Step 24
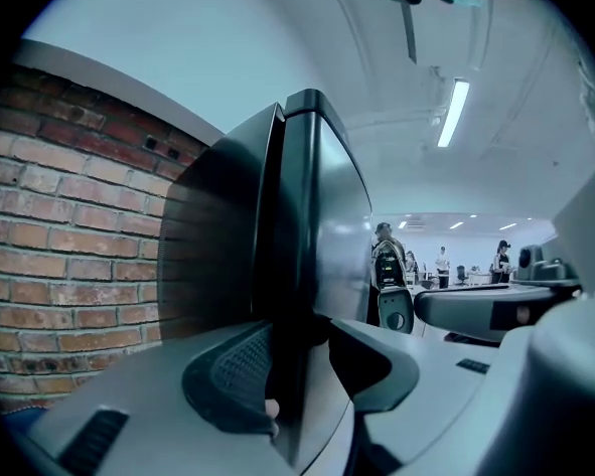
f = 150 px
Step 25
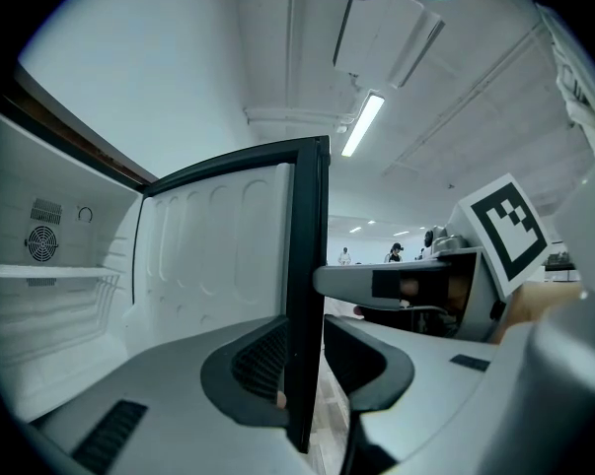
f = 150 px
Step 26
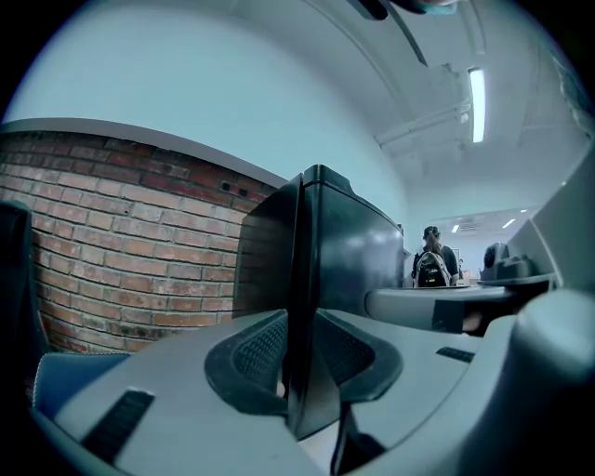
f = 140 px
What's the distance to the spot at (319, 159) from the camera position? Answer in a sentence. The spot at (319, 159) appears at a camera distance of 0.716 metres.
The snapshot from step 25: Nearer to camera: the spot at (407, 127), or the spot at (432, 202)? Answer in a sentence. Of the spot at (407, 127) and the spot at (432, 202), the one in front from the camera's view is the spot at (407, 127).
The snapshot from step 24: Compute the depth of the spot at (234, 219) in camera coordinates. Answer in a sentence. The scene depth at the spot at (234, 219) is 0.116 metres.
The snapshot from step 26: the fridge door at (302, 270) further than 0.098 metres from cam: yes
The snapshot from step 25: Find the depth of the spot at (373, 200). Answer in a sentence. The z-distance from the camera to the spot at (373, 200) is 3.282 metres.
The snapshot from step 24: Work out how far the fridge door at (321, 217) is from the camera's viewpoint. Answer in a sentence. Seen from the camera, the fridge door at (321, 217) lies at a depth of 0.099 metres.
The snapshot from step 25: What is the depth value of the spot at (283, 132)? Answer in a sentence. The spot at (283, 132) lies at roughly 2.144 metres from the camera.
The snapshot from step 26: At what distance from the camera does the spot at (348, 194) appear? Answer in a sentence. The camera is separated from the spot at (348, 194) by 0.202 metres.
